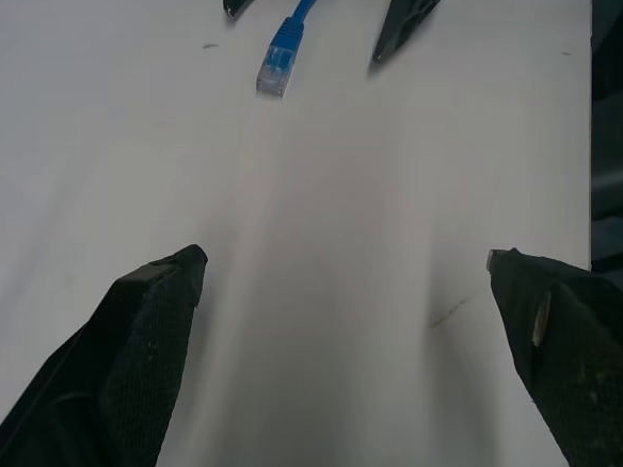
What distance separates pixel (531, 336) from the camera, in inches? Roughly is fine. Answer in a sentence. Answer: The distance from the camera to pixel (531, 336) is 3 in.
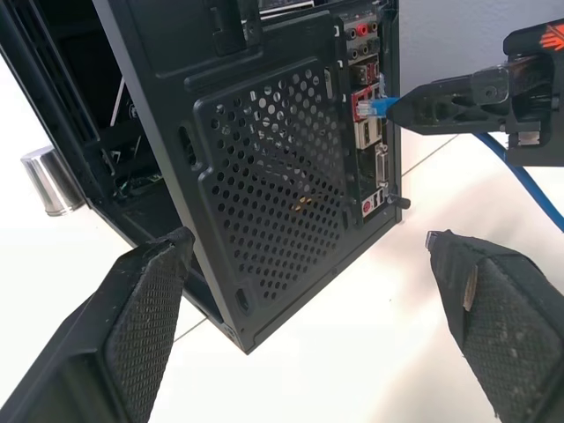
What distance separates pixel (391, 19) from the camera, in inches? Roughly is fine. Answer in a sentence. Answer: The distance from the camera to pixel (391, 19) is 9 in.
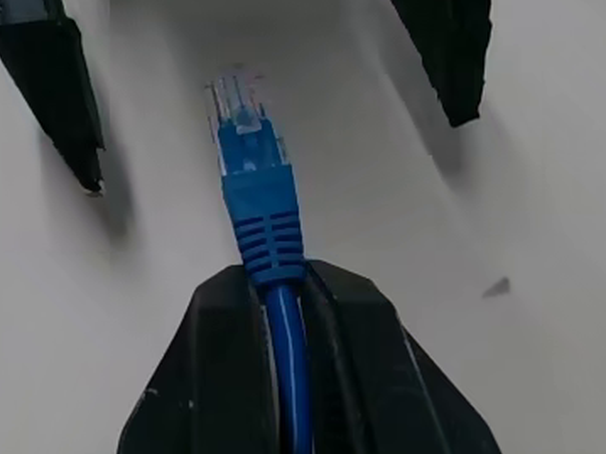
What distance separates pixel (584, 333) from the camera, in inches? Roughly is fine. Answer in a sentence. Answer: The distance from the camera to pixel (584, 333) is 5 in.
